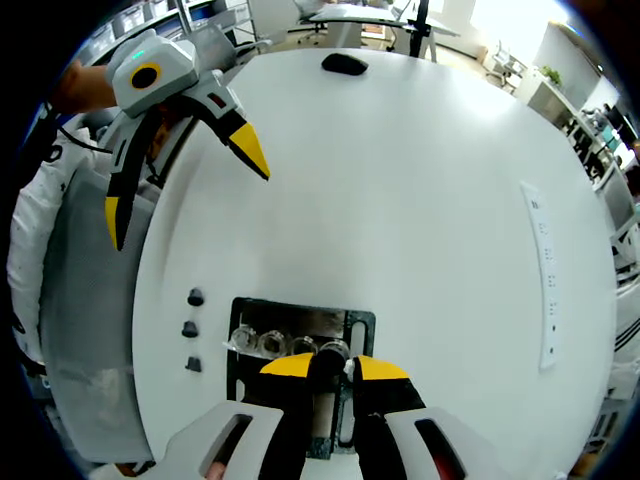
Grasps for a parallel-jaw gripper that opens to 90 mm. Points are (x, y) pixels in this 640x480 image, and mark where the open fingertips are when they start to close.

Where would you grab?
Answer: [[174, 327], [213, 332]]

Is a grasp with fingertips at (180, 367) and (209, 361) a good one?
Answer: Yes

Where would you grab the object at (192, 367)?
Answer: [[183, 364], [206, 364]]

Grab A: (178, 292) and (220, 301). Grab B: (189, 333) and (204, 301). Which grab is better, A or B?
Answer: A

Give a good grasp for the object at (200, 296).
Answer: [[181, 303], [214, 291]]

